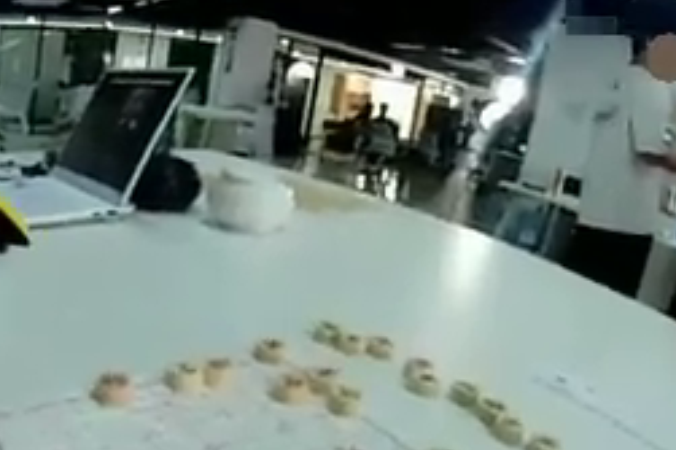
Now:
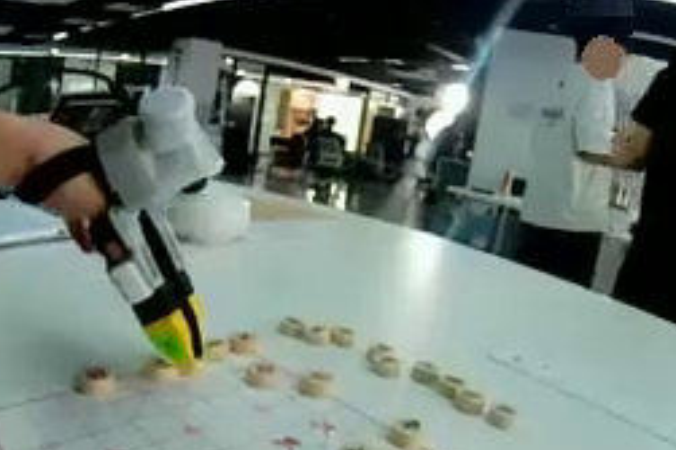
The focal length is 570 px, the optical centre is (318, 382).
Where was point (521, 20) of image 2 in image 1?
[577, 15]
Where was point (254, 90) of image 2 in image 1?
[308, 72]
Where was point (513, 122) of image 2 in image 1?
[567, 119]
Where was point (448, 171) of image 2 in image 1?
[501, 164]
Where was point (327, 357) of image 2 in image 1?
[361, 370]
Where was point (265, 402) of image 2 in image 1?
[291, 421]
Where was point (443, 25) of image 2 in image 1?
[499, 17]
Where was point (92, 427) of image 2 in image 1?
[105, 440]
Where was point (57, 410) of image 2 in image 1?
[70, 420]
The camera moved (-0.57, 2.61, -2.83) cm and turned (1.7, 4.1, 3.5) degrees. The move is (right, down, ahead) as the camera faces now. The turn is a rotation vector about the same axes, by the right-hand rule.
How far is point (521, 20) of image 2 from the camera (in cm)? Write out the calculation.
Match in image 1: (577, 15)
Lens distortion: too large to triangulate
Depth ≈ 408.1 cm
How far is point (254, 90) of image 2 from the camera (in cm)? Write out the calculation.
Match in image 1: (308, 72)
Lens distortion: too large to triangulate
Depth ≈ 527.8 cm
